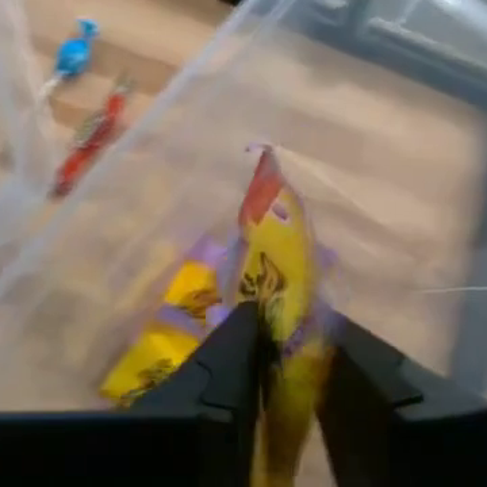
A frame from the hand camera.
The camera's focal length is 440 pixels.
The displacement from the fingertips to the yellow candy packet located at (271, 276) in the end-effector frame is 0.5 centimetres left, 1.3 centimetres up and 0.3 centimetres back.
